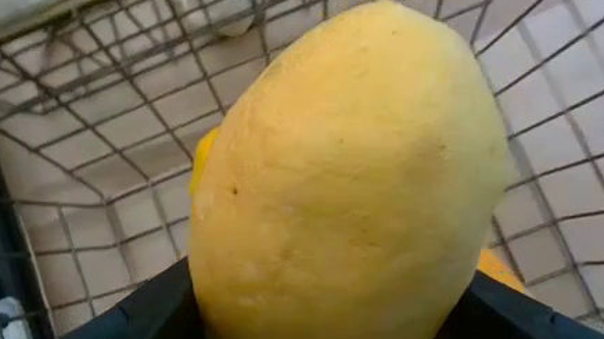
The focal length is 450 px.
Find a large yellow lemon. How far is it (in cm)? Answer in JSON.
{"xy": [349, 195], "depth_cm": 6.6}
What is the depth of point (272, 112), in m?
0.07
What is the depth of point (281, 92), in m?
0.07
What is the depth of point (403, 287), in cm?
7.0
